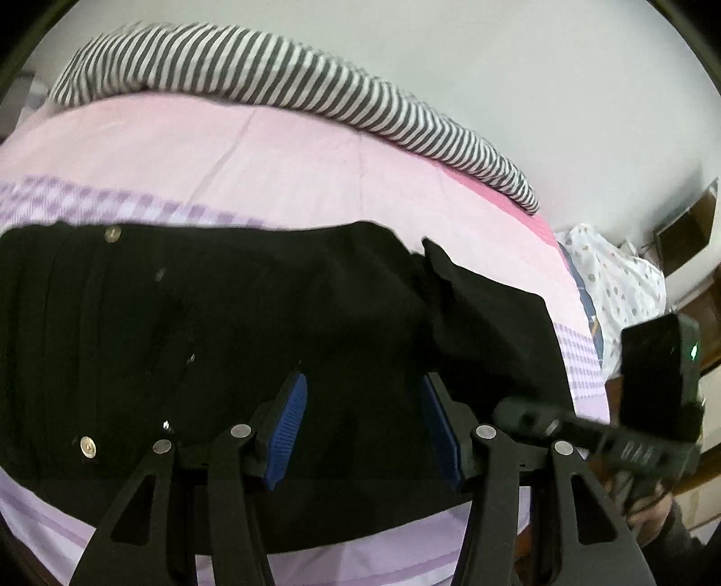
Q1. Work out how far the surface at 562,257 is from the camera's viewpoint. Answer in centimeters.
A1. The camera is separated from the surface at 562,257 by 71.2 centimeters.

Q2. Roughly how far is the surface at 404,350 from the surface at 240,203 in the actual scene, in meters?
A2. The estimated distance from the surface at 240,203 to the surface at 404,350 is 0.176 meters.

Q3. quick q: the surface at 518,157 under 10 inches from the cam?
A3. no

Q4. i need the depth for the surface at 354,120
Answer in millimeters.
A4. Along the camera's viewing axis, the surface at 354,120 is 345 millimeters out.

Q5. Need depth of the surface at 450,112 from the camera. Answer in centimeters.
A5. The surface at 450,112 appears at a camera distance of 47.5 centimeters.

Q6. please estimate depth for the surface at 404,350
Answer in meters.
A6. The distance between the lens and the surface at 404,350 is 0.196 meters.

